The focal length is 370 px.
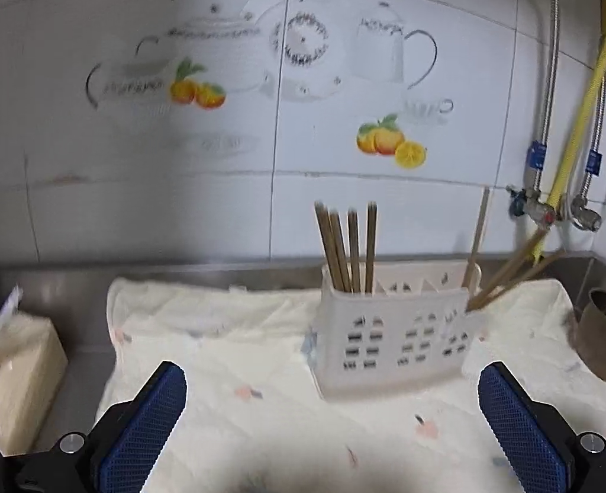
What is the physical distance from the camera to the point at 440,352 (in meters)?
0.385

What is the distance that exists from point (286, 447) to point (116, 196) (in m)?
0.341

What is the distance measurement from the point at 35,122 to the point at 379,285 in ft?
1.515

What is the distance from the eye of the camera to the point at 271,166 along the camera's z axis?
16.69 inches

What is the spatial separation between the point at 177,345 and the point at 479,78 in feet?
1.735

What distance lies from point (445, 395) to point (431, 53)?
0.428 m

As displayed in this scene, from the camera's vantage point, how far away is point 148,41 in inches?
13.28

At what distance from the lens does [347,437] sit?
33.4cm

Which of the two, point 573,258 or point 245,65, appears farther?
point 573,258

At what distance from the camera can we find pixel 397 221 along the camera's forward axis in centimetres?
48.3

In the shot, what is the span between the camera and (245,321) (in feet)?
1.428

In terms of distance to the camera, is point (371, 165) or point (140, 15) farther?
point (371, 165)

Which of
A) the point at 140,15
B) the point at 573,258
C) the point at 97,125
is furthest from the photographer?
the point at 573,258

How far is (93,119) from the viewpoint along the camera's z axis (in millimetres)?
358

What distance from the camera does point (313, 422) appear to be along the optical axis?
13.88 inches

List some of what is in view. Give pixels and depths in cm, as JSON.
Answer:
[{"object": "white perforated plastic utensil caddy", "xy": [397, 338], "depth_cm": 35.9}]

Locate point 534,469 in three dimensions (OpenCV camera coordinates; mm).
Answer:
(54, 53, 62)

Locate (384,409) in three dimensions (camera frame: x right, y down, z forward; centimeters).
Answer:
(8.8, 18.1, 36.9)
